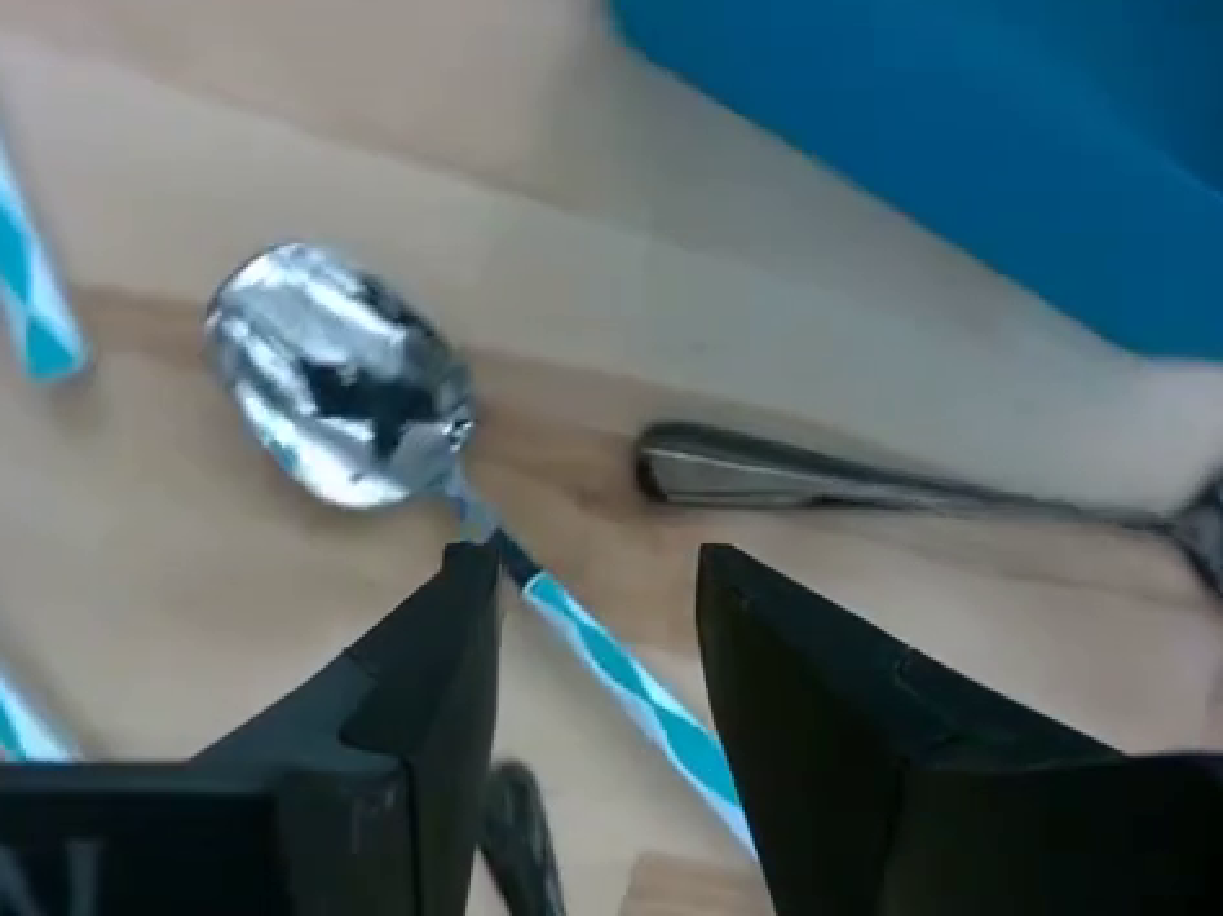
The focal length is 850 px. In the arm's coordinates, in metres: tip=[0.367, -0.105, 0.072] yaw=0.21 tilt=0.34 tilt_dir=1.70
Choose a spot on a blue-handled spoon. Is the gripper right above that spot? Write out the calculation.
Blue-handled spoon: at (337, 412)
Spot straight below the gripper: (575, 520)
Gap right in the image ~ -0.049 m
Gap up in the image ~ 0.024 m
Image right, in the arm's axes = (cos(yaw), sin(yaw)) = (cos(0.21), sin(0.21)) = (0.978, 0.208)
Image up, in the arm's axes = (-sin(yaw), cos(yaw)) = (-0.208, 0.978)
Move = gap right * image right + gap up * image up = -0.049 * (0.978, 0.208) + 0.024 * (-0.208, 0.978) = (-0.053, 0.013) m
Target = tip + move = (0.367, -0.105) + (-0.053, 0.013) = (0.314, -0.092) m
Length of the move = sqrt((-0.053)**2 + 0.013**2) = 0.055 m
Lined up (within 0.02 m)? 0.055 >= 0.02, so no
